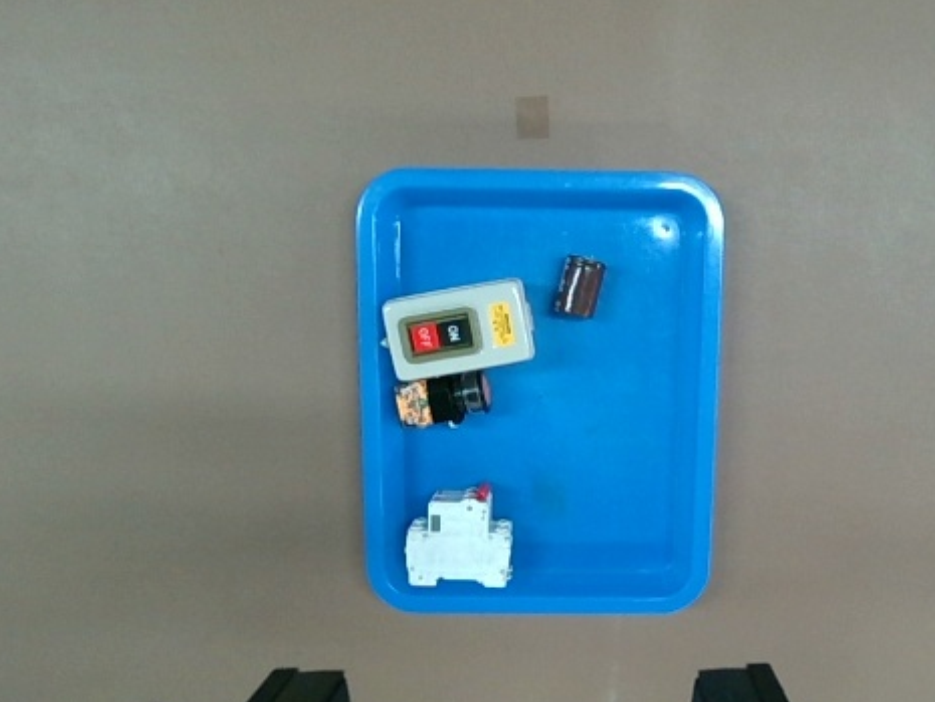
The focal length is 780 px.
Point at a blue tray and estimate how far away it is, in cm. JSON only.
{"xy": [594, 447], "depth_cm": 61.4}
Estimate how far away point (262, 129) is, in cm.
56.8
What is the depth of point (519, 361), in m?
0.55
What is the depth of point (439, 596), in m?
0.60
